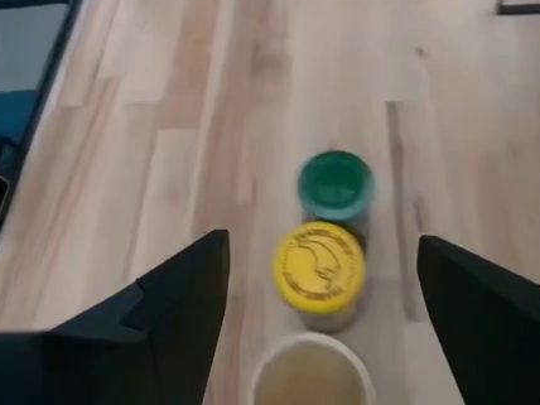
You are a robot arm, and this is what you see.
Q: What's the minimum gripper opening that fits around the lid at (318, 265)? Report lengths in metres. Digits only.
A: 0.047
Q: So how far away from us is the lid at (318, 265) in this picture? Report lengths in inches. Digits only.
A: 8.4
